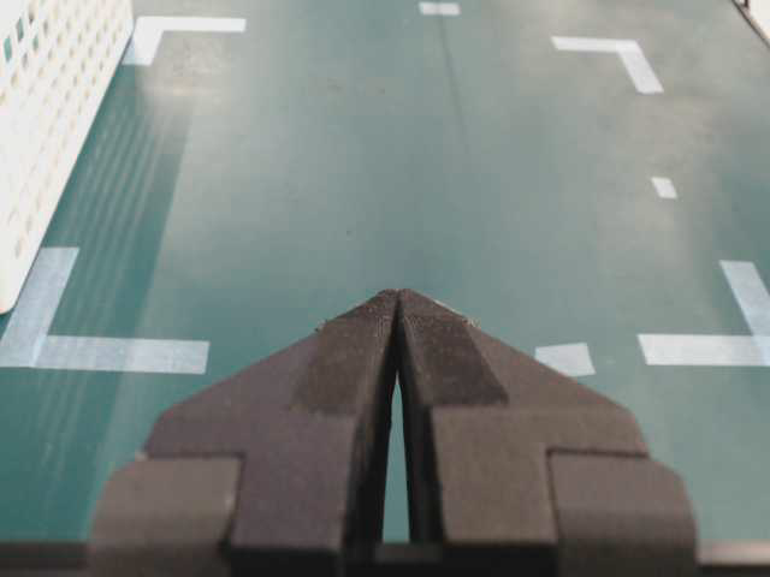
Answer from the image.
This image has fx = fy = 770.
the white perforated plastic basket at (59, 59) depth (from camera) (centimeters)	36.2
